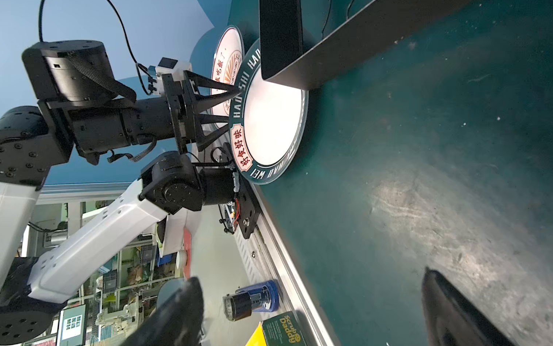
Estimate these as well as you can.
**Find the distance between the surface at <300, 194> and the camera.**
About 31.7 cm from the camera.

**Figure out whether the surface at <75, 18> or the surface at <386, 197> is nearer the camera.**
the surface at <386, 197>

**What is the direct line distance between the surface at <503, 144> and the surface at <75, 18>?**
I'd say 71.2 cm.

**Compute the depth of the surface at <503, 144> in camera coordinates.**
The depth is 13.1 cm.

**Q: distance between the surface at <300, 194> and the surface at <363, 303>?**
Around 13.1 cm.

**Find the distance between the surface at <363, 303> and the camera.**
Around 23.3 cm.

